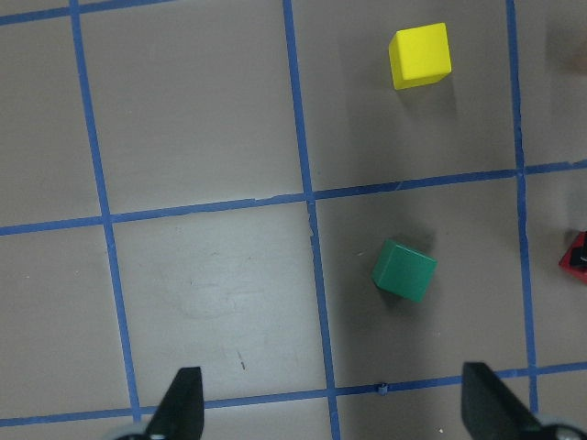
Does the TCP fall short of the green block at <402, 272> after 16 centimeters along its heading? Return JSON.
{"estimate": true}
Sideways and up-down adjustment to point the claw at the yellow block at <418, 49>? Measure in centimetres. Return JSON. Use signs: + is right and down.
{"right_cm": 11.0, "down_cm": -20.0}
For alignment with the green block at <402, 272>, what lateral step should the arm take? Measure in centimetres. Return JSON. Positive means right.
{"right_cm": 9.8}
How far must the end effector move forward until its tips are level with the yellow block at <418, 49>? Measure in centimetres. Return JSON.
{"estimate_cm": 29.6}
